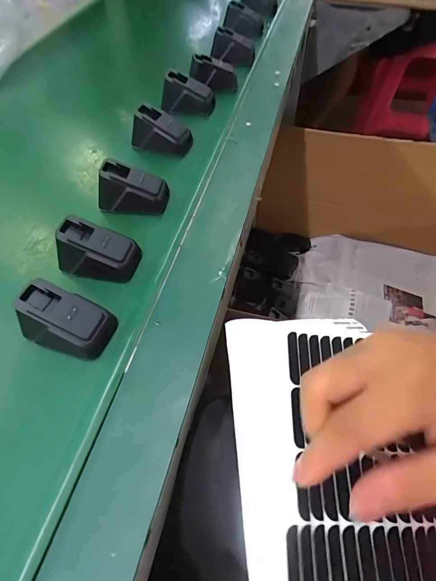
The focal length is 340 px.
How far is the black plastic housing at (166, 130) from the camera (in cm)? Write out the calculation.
Opposite edges: (133, 124), (192, 142)
Real size ≈ 7.4 cm
Size in the image = √((192 − 133)² + (142 − 124)²) = 62 px
Depth = focal length × real size ÷ size in the image = 340 × 7.4 ÷ 62 = 40.6 cm
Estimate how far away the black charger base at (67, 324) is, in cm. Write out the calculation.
Opposite edges: (15, 300), (109, 341)
Real size ≈ 7.8 cm
Size in the image = √((109 − 15)² + (341 − 300)²) = 103 px
Depth = focal length × real size ÷ size in the image = 340 × 7.8 ÷ 103 = 25.7 cm
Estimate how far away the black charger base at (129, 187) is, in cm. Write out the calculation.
Opposite edges: (98, 189), (169, 189)
Real size ≈ 7.2 cm
Size in the image = 169 − 98 = 71 px
Depth = focal length × real size ÷ size in the image = 340 × 7.2 ÷ 71 = 34.5 cm
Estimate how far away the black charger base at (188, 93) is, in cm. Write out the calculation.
Opposite edges: (161, 98), (215, 98)
Real size ≈ 7.2 cm
Size in the image = 215 − 161 = 54 px
Depth = focal length × real size ÷ size in the image = 340 × 7.2 ÷ 54 = 45.3 cm
